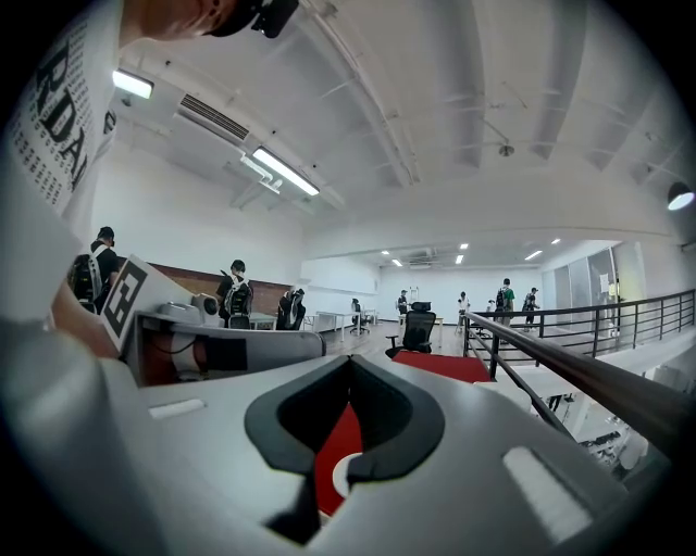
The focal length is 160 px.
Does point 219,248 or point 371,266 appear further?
point 371,266

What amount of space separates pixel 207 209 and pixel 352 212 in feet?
9.052

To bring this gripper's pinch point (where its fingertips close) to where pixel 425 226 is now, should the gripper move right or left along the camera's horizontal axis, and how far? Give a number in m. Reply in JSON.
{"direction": "right", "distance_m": 1.256}

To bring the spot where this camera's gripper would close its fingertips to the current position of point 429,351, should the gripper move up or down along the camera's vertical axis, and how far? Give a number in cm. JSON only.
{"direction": "down", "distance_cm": 91.5}

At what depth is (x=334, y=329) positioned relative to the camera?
508.5 centimetres

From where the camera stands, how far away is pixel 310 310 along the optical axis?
4166mm

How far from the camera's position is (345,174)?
2605 mm

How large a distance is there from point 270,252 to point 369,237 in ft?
6.817

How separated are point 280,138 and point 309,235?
2.271m

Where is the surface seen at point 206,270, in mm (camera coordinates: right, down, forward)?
(-2431, -89, 2219)

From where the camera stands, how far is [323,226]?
3663 millimetres

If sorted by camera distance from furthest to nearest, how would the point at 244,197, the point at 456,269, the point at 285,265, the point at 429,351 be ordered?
the point at 456,269 > the point at 285,265 > the point at 244,197 > the point at 429,351

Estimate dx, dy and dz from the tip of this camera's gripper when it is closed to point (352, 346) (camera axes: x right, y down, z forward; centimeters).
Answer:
(5.9, 157.3, 345.7)

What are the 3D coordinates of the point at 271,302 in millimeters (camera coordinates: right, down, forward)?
(-1722, 572, 3319)

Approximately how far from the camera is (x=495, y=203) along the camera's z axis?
1.951 m

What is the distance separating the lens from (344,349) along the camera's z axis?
3.404 meters

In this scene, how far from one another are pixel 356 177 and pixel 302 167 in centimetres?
95.0

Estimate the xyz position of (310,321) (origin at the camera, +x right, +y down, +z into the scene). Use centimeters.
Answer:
(-102.0, 116.8, 400.1)

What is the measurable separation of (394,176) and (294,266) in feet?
9.419

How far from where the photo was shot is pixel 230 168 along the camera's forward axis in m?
2.053

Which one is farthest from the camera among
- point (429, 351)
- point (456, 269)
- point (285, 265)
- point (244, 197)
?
point (456, 269)

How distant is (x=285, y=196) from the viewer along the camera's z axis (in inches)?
109.97

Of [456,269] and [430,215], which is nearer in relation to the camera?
[430,215]

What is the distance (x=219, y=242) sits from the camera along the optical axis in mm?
2383

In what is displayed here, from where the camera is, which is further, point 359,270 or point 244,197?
point 359,270

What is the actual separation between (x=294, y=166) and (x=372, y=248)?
192.2 cm

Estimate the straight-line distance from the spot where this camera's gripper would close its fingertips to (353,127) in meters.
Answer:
2.616
